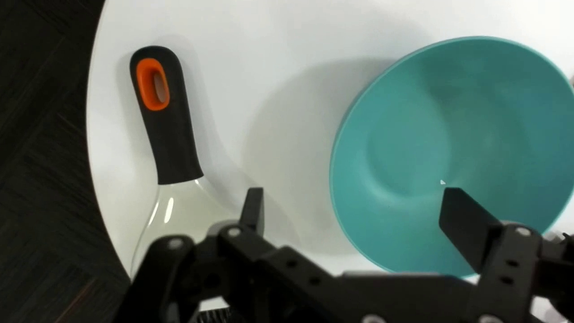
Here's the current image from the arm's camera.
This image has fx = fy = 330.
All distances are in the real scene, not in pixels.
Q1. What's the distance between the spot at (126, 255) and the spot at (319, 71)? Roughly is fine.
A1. 233mm

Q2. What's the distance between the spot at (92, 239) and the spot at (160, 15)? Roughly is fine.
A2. 1097mm

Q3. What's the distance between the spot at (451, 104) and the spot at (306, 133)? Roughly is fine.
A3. 128mm

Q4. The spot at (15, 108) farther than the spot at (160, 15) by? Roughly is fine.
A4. 725mm

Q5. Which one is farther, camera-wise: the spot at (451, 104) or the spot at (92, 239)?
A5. the spot at (92, 239)

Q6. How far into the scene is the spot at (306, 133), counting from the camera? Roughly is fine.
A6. 290mm

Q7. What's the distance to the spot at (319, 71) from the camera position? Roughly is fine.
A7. 275mm

